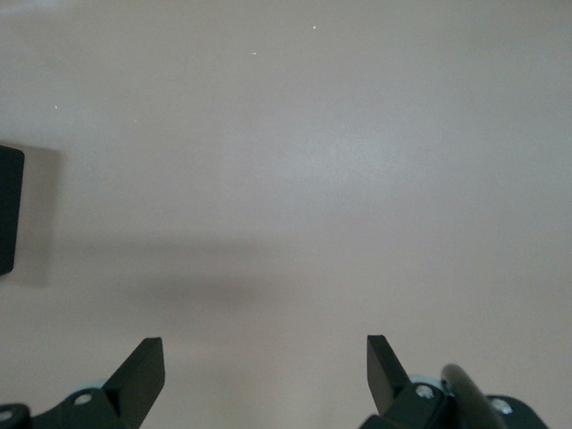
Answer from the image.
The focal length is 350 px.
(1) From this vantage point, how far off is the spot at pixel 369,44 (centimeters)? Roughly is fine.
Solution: Approximately 60 centimetres
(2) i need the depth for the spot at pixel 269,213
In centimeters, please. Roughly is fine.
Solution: Approximately 62 centimetres
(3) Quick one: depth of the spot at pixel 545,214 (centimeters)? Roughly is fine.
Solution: Approximately 63 centimetres
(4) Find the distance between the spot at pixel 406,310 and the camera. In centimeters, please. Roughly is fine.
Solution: Approximately 64 centimetres
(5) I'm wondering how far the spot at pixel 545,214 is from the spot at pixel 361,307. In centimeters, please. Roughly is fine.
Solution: Approximately 38 centimetres
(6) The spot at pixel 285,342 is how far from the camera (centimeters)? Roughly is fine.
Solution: Approximately 64 centimetres
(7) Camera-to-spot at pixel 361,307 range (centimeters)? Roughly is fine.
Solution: Approximately 64 centimetres
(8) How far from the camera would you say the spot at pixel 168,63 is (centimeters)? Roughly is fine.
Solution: Approximately 60 centimetres
